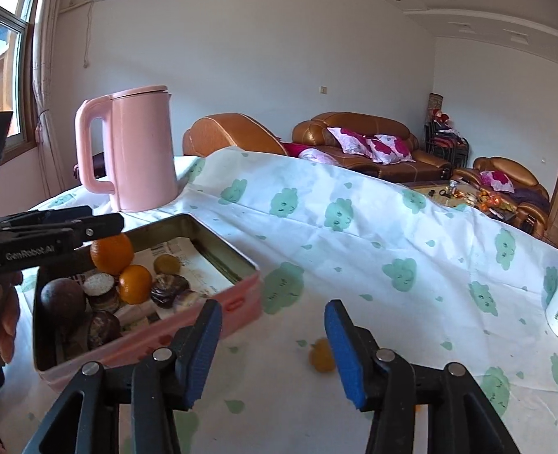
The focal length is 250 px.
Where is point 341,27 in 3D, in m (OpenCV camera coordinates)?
(0.778, -2.465, 2.340)

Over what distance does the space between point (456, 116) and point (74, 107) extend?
5.161 metres

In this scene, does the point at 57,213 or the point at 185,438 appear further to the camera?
the point at 57,213

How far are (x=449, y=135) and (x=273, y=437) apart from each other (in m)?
4.290

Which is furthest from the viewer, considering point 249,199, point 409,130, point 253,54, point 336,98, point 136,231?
point 409,130

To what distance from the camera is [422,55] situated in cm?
304.2

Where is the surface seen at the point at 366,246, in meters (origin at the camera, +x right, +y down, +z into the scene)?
(0.119, 0.026, 0.327)

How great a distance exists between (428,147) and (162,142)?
417.9 centimetres

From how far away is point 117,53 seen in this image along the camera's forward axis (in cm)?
148.8

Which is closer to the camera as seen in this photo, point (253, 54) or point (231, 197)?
point (231, 197)

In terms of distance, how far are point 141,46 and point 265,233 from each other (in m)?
2.371

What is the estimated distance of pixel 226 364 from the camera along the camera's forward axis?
0.556 feet

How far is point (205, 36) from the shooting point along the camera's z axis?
1.818 meters

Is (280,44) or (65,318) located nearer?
(65,318)

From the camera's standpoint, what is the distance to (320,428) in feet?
0.413

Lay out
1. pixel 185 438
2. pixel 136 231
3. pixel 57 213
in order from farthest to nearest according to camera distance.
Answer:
pixel 136 231
pixel 57 213
pixel 185 438

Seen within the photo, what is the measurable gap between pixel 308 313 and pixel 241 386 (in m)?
0.093

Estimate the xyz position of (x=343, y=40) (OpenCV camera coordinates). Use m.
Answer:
(0.804, -2.314, 2.440)

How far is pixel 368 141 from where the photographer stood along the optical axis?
8.246 ft

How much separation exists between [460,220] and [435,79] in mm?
4802

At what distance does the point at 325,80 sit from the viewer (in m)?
2.593

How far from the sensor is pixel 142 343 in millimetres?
136

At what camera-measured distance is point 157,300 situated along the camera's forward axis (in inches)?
8.07
